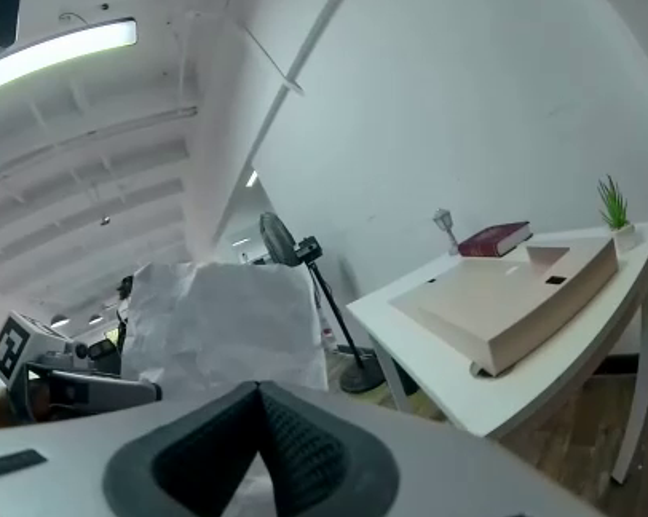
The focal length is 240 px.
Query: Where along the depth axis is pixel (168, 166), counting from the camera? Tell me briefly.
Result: Roughly 3.38m from the viewpoint.
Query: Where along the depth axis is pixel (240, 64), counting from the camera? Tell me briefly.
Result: Roughly 1.59m from the viewpoint.
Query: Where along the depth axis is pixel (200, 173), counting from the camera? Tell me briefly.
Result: Roughly 3.30m from the viewpoint.
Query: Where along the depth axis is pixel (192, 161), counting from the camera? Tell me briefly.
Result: Roughly 3.42m from the viewpoint.
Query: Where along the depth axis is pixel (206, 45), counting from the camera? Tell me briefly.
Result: Roughly 1.76m from the viewpoint.
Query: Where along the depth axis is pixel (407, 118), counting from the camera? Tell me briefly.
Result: Roughly 1.04m from the viewpoint.
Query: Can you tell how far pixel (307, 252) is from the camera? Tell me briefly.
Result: It's about 1.57m away.
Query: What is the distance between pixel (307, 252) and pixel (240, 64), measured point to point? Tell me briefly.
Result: Estimated: 1.67m.
